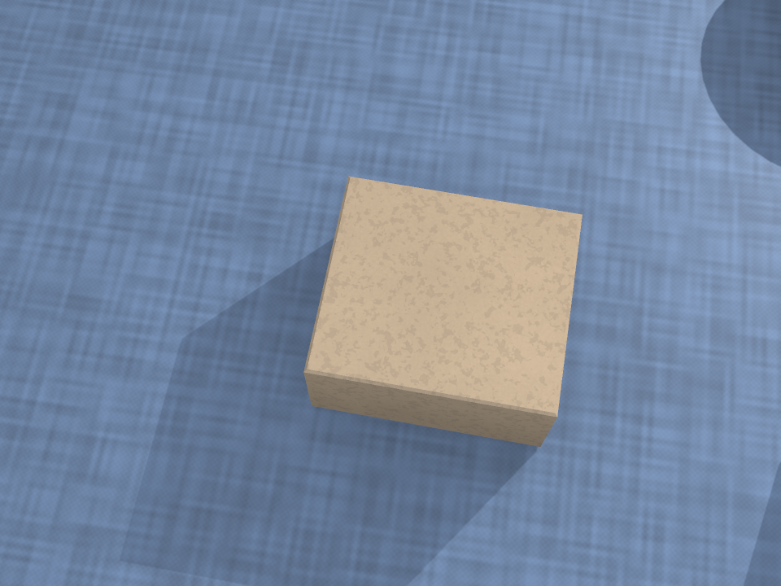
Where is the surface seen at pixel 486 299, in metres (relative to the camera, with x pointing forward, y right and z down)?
(0.285, 0.027, 0.002)

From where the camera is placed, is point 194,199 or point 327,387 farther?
point 194,199

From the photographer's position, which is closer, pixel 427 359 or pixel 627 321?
pixel 427 359

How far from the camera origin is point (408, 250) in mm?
290

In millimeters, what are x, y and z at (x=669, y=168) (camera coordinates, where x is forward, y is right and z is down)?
(340, 93, -42)

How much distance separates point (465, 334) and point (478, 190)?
0.072 metres

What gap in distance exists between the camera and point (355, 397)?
0.951 feet

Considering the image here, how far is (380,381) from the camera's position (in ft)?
0.903

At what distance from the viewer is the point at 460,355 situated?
10.95 inches

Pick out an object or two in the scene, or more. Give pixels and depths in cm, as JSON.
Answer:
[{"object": "box", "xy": [445, 312], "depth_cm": 28.3}]

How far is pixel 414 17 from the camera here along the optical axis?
36.3cm

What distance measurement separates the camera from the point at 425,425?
0.995ft

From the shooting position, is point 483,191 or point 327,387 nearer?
point 327,387

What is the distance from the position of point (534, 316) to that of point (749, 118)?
0.407ft

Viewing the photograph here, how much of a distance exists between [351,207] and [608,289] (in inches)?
3.47

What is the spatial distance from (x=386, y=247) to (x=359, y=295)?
0.055 feet

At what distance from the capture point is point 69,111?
1.139ft

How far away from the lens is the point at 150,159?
1.116 feet
